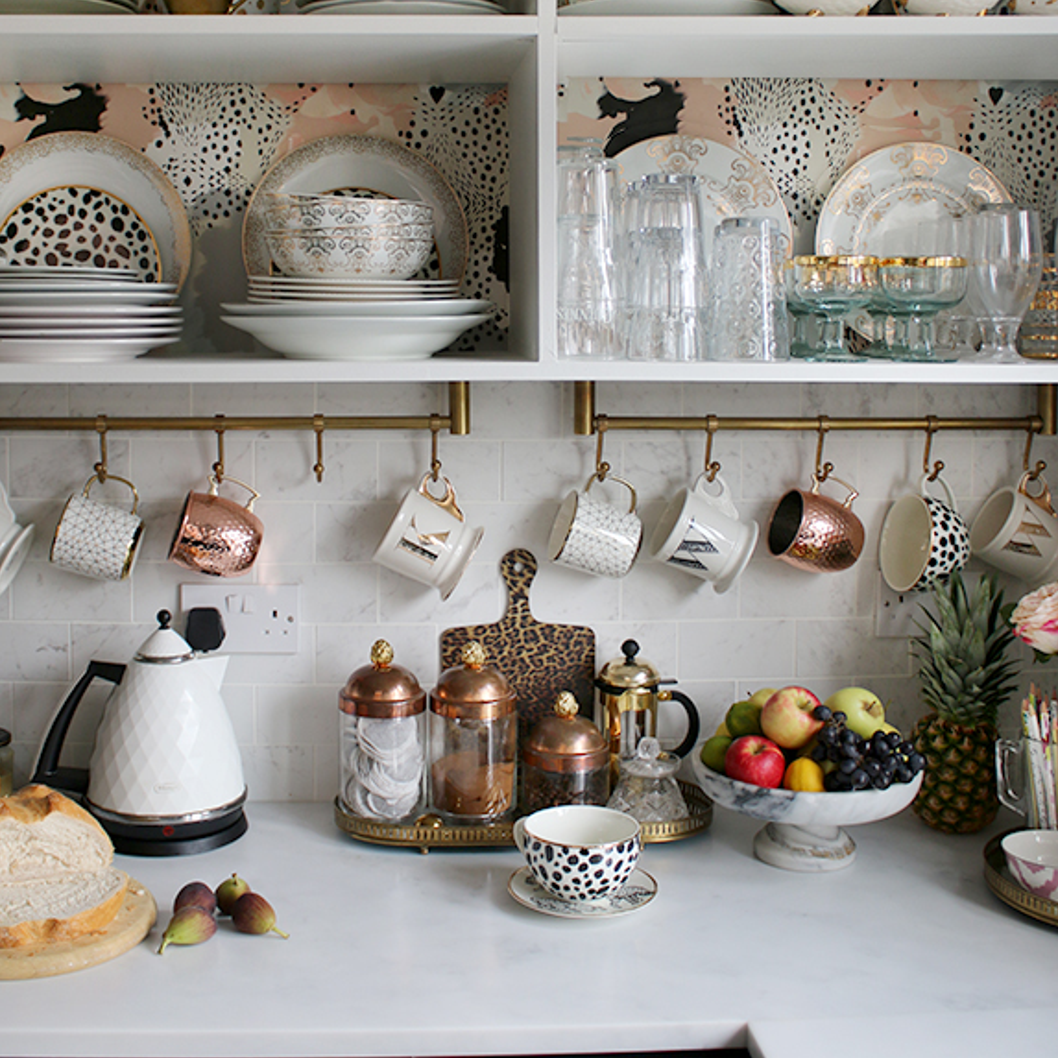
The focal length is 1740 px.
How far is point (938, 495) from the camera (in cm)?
210.8
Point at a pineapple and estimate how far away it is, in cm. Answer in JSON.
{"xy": [961, 702], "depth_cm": 199.5}
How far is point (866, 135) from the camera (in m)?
2.103
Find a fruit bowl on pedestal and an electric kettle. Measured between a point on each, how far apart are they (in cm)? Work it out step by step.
Fruit bowl on pedestal: at (804, 817), depth ≈ 184.0 cm
Electric kettle: at (157, 750), depth ≈ 189.5 cm
Difference across the image ≈ 69.5 cm
Depth difference = 189.5 - 184.0 = 5.5 cm
Total distance = √(difference across the image² + depth difference²) = √(69.5² + 5.5²) = 69.7 cm
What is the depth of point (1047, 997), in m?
1.652
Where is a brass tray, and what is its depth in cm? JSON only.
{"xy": [501, 833], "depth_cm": 193.5}
